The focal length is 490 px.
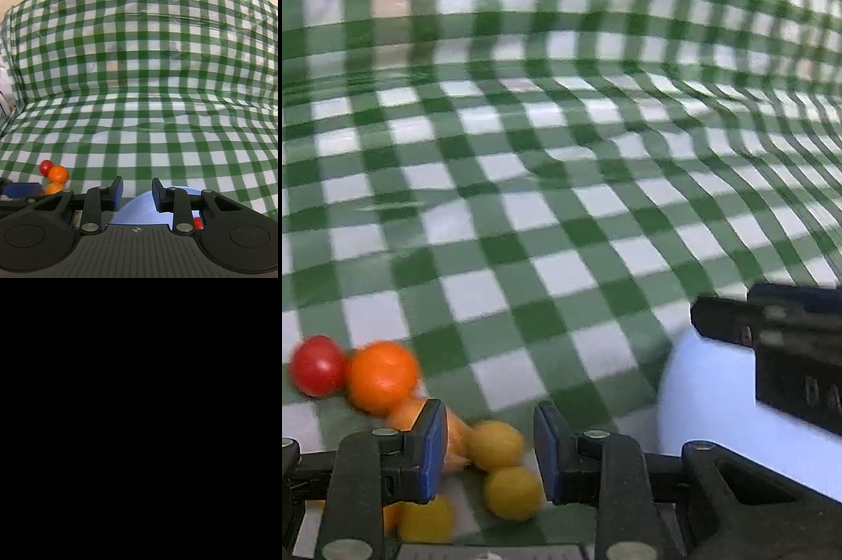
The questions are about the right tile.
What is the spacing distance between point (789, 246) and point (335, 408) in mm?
373

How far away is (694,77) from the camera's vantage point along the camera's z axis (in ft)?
1.834

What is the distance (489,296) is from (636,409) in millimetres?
108

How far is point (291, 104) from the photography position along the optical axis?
0.361 meters

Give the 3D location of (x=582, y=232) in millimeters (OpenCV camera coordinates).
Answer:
(15, -33, 336)

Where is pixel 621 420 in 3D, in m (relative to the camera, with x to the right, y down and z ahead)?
(0.034, 0.076, 0.255)

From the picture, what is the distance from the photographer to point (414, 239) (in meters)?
0.295

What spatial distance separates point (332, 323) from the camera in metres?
0.247

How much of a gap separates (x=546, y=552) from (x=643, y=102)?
47.2cm

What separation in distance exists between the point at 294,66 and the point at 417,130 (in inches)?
5.19

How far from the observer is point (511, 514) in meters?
0.195

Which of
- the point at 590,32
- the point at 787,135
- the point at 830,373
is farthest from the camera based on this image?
the point at 787,135

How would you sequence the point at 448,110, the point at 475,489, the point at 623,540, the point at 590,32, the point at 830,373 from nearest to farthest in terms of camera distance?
1. the point at 623,540
2. the point at 830,373
3. the point at 475,489
4. the point at 448,110
5. the point at 590,32

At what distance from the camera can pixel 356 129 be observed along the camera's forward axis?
0.355m

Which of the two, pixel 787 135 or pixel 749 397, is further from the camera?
pixel 787 135

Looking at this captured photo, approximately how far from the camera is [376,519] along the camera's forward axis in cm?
6.4

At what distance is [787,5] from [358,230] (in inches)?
24.84

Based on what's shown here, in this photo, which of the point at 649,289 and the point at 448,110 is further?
the point at 448,110

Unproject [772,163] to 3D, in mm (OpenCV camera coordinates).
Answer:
(229, -124, 476)

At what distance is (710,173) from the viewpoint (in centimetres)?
42.7

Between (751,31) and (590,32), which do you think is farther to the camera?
(751,31)

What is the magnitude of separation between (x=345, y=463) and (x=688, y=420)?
212 mm

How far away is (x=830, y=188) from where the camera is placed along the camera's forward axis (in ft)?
1.603
